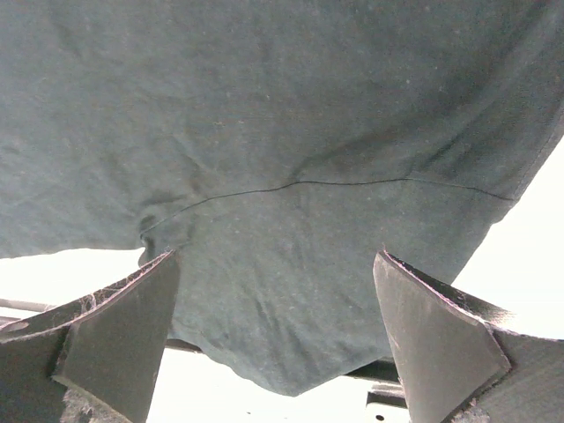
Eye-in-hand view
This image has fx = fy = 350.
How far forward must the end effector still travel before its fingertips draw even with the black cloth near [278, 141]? 7.4 centimetres
